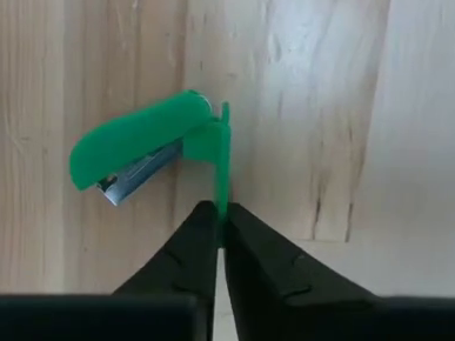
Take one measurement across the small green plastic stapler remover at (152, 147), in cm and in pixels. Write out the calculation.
True span ≈ 3.9 cm
Opposite edges: (83, 137), (228, 158)
Span in pixels = sqrt((228 - 83)^2 + (158 - 137)^2) = 147 px
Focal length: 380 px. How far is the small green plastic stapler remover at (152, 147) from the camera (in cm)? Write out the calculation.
Distance from the camera = focal length * true span / span in pixels = 380 * 3.9 / 147 = 10.1 cm
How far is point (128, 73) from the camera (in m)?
0.11
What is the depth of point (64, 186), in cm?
11.4
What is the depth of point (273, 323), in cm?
6.2
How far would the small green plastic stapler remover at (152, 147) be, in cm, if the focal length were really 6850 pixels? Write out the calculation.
Distance from the camera = focal length * true span / span in pixels = 6850 * 3.9 / 147 = 181.7 cm
